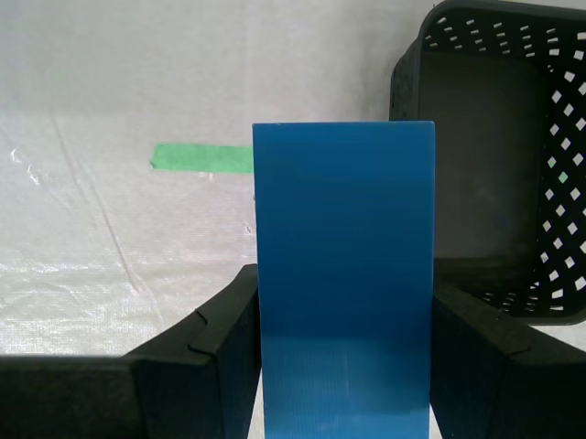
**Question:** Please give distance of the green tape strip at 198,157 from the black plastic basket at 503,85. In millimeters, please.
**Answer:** 234

